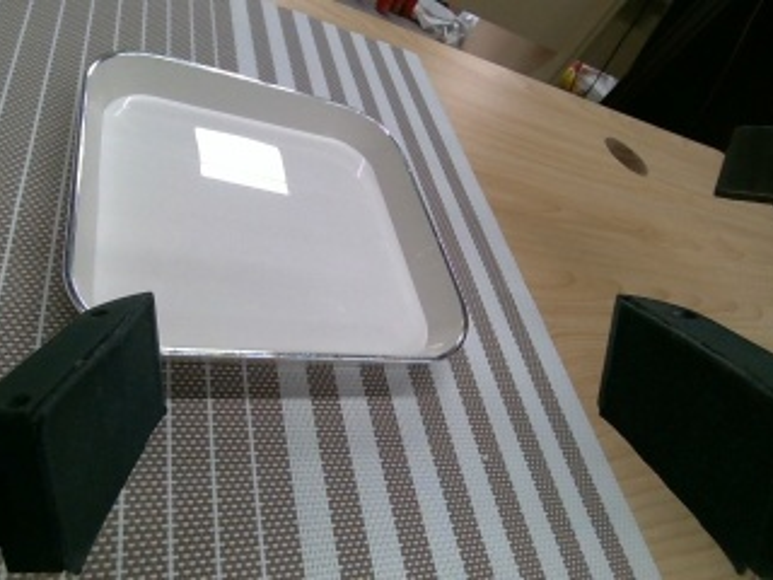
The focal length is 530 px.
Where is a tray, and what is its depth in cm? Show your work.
Position in the image: (247, 211)
Endpoints: (74, 196), (430, 229)
Apparent size = √((430 − 74)² + (229 − 196)²) = 358 px
True size ≈ 14.9 cm
Depth = focal length × true size ÷ apparent size = 530 × 14.9 ÷ 358 = 22.1 cm
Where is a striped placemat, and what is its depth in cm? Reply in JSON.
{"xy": [344, 470], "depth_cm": 17.4}
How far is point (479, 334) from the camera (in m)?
0.243
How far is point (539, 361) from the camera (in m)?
0.252
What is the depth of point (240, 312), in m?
0.192
